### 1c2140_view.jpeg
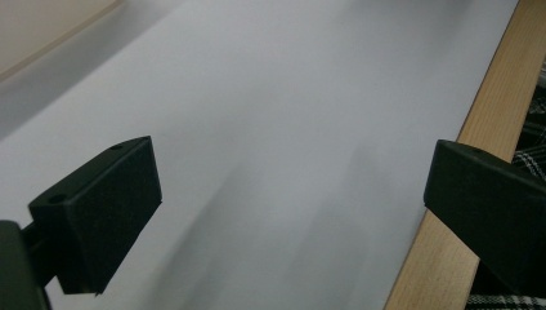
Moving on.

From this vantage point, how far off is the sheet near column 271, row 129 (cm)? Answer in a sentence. The sheet near column 271, row 129 appears at a camera distance of 14.5 cm.
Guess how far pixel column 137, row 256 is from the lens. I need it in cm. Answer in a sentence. From where the picture was taken, pixel column 137, row 256 is about 11.5 cm away.
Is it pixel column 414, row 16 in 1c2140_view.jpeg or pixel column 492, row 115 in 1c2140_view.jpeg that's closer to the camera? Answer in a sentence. Checking pixel column 414, row 16 in 1c2140_view.jpeg against pixel column 492, row 115 in 1c2140_view.jpeg, the one with less depth is pixel column 492, row 115 in 1c2140_view.jpeg.
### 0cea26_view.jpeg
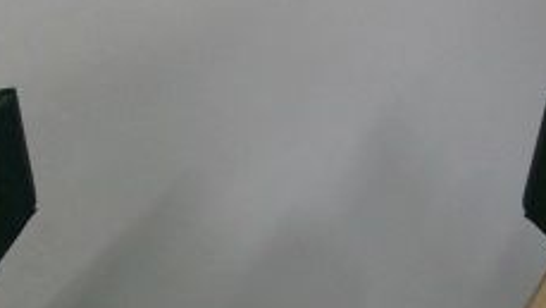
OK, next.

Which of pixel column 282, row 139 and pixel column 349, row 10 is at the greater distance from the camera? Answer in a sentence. Ranking pixel column 282, row 139 and pixel column 349, row 10 by depth, the farther comes out as pixel column 349, row 10.
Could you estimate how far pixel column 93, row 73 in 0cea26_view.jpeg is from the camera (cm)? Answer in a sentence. From where the picture was taken, pixel column 93, row 73 in 0cea26_view.jpeg is about 15.1 cm away.
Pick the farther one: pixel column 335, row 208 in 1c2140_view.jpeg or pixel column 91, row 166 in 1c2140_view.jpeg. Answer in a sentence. Out of pixel column 335, row 208 in 1c2140_view.jpeg and pixel column 91, row 166 in 1c2140_view.jpeg, the one further from the camera is pixel column 335, row 208 in 1c2140_view.jpeg.
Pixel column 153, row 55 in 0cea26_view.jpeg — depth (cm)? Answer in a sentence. Seen from the camera, pixel column 153, row 55 in 0cea26_view.jpeg lies at a depth of 15.6 cm.
